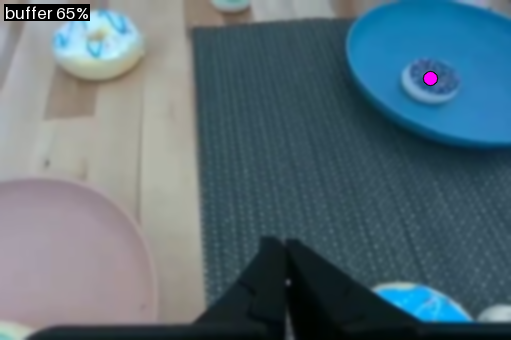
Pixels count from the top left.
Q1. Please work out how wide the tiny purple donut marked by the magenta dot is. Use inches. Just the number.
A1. 2.0

